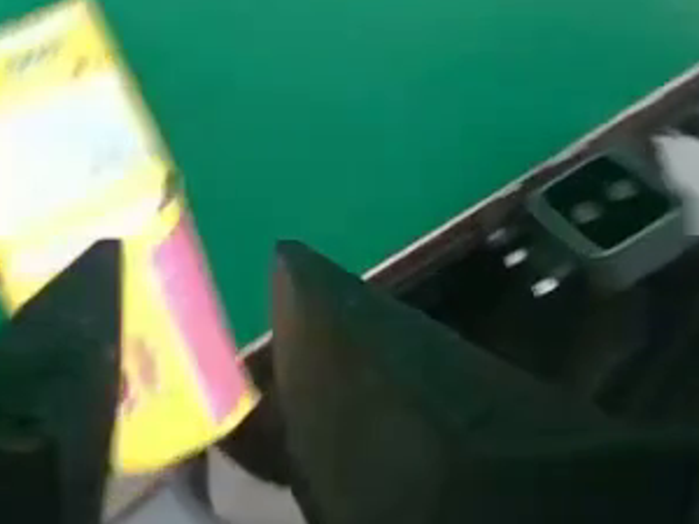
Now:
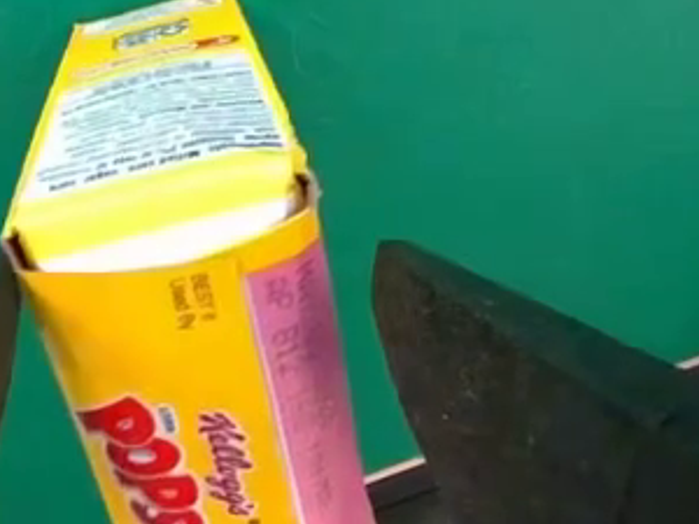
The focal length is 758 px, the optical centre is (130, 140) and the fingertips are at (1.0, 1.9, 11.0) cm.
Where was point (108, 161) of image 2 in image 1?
[39, 181]
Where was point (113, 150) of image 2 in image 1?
[40, 172]
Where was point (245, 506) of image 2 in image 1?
[163, 388]
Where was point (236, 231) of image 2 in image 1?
[130, 227]
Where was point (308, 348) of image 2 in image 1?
[188, 283]
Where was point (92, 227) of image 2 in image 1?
[42, 232]
